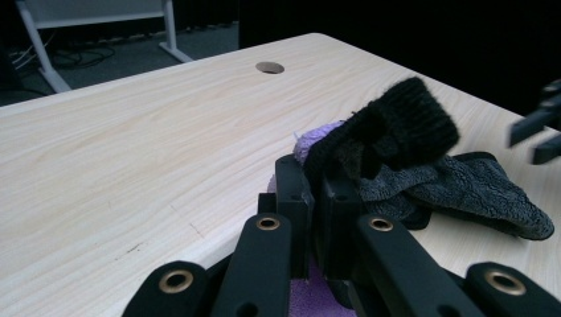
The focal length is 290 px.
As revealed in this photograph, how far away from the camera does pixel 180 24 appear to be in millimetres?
2301

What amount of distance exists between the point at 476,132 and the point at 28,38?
2.27 m

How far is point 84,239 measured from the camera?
0.22m

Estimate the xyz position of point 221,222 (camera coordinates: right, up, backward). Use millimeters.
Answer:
(-51, -55, -246)

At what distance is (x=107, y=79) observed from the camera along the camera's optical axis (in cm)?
165.6

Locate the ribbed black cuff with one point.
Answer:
(397,124)

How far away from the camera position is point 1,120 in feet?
1.00

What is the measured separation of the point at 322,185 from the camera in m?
0.09

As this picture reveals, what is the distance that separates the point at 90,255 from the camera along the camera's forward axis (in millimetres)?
209

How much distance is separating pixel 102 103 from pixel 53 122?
0.184 ft

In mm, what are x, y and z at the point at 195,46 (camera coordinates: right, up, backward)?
(-638, 838, -2139)

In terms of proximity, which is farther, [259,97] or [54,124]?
[259,97]

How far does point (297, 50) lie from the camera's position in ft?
1.86

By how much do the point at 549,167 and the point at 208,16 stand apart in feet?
8.51

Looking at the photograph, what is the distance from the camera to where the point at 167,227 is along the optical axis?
236mm

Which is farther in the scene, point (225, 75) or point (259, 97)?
point (225, 75)

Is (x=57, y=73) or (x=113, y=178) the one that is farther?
(x=57, y=73)

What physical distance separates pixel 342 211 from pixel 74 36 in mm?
2417
